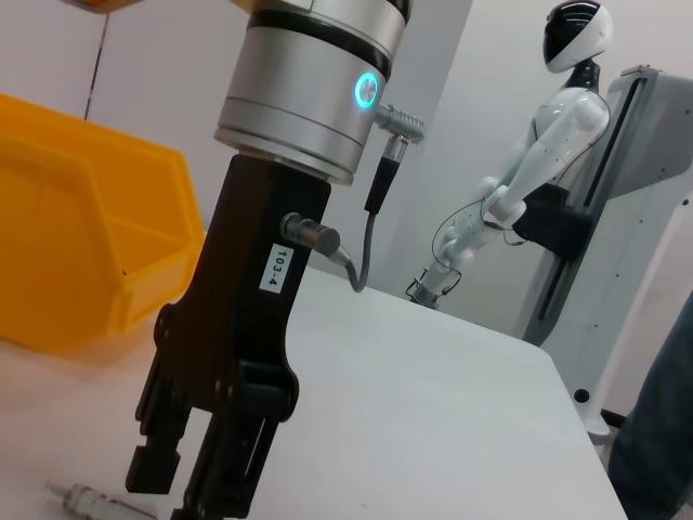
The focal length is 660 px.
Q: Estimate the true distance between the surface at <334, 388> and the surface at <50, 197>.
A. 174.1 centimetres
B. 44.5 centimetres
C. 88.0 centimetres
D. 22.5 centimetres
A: D. 22.5 centimetres
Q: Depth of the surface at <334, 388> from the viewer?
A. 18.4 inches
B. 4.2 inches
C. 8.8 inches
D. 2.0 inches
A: A. 18.4 inches
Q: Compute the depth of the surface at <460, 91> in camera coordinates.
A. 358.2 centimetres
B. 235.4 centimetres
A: B. 235.4 centimetres
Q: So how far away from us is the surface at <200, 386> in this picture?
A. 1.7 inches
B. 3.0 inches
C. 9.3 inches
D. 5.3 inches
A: C. 9.3 inches
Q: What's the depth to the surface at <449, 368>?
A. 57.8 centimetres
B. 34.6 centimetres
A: A. 57.8 centimetres
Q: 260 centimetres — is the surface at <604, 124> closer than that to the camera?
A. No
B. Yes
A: B. Yes
